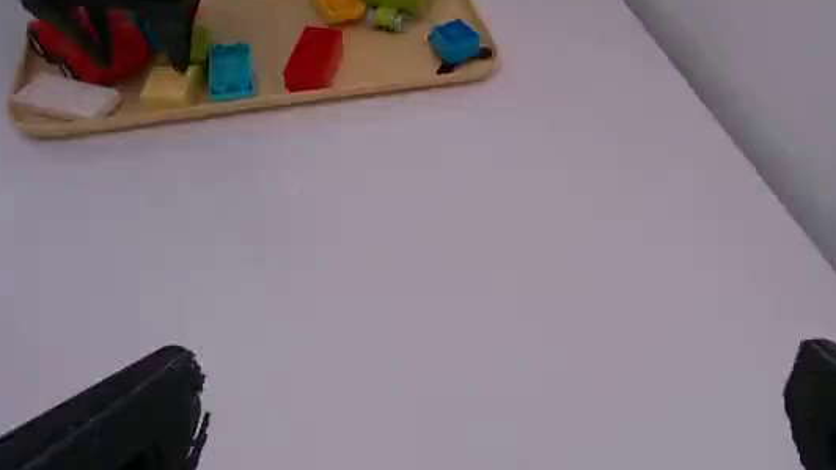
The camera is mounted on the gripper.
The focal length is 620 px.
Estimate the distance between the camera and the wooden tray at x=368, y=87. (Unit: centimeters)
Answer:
50.2 cm
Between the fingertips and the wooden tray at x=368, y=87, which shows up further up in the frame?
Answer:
The wooden tray at x=368, y=87
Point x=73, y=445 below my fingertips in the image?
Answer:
Yes
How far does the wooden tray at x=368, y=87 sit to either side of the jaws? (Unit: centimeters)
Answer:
Left: 10.5 cm
